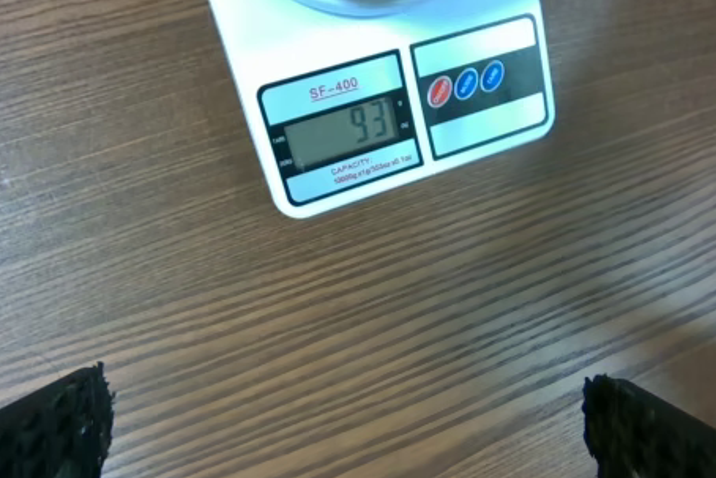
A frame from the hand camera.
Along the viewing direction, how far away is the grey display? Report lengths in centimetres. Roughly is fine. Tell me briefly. I'd estimate 23 centimeters.
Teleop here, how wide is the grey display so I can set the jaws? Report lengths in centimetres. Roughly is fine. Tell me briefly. 2 centimeters, roughly.
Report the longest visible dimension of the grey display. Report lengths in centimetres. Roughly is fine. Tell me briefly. 5 centimeters.
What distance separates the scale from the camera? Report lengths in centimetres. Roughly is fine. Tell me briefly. I'd estimate 24 centimeters.
